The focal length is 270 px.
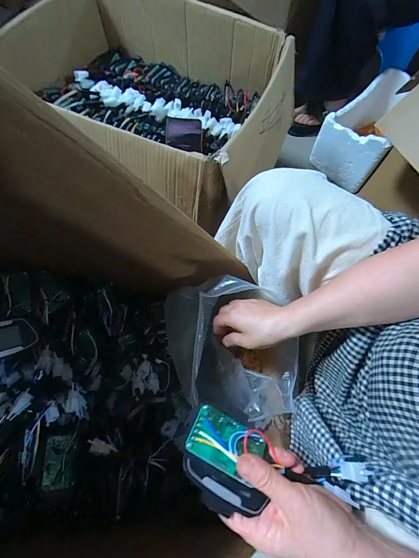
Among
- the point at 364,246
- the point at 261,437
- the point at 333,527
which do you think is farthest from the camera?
the point at 364,246

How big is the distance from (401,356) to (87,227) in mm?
436

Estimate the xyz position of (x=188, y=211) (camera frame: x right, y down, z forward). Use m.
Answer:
(-0.041, -0.137, 0.547)

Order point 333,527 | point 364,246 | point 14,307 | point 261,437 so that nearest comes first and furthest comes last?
point 333,527
point 261,437
point 364,246
point 14,307

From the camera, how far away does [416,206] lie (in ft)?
2.536

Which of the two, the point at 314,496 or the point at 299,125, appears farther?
the point at 299,125

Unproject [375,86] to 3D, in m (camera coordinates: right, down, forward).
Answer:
(0.561, -0.650, 0.897)

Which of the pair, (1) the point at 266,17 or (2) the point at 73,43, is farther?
(1) the point at 266,17

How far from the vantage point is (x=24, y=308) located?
48.8 cm

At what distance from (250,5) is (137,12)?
2.174 ft

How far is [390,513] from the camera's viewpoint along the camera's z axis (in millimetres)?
286

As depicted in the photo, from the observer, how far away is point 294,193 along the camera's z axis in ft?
1.171

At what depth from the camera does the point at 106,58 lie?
2.622 feet

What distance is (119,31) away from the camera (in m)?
0.801

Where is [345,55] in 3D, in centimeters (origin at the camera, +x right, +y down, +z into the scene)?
(48.4, -79.3, 94.6)

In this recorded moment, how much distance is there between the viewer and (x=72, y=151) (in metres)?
0.280

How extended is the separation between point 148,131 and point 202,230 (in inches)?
14.46

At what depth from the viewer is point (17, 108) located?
0.241 meters

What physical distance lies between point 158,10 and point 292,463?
103.2 centimetres

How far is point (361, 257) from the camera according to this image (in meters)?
0.357

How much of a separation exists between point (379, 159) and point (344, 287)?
709mm

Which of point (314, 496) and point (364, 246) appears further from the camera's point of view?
point (364, 246)

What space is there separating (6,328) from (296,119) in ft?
3.848
